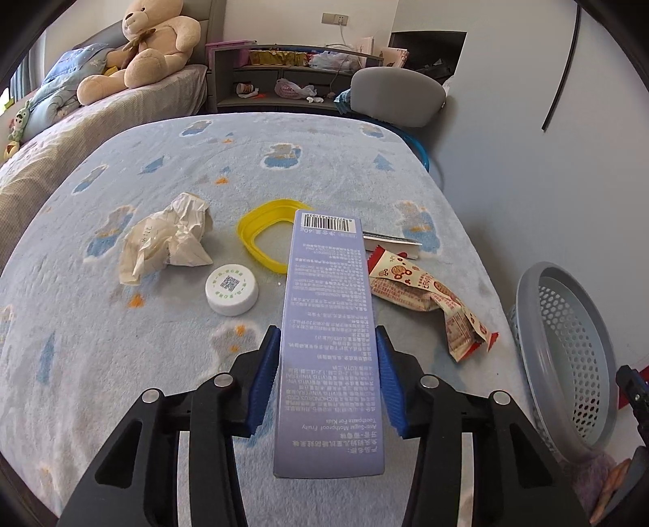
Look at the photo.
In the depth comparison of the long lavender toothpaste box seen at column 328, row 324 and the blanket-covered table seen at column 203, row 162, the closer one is the long lavender toothpaste box.
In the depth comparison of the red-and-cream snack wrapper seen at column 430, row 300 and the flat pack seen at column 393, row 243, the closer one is the red-and-cream snack wrapper.
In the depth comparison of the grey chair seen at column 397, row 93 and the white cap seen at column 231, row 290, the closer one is the white cap.
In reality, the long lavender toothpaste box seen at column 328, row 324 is 1.6 inches wide.
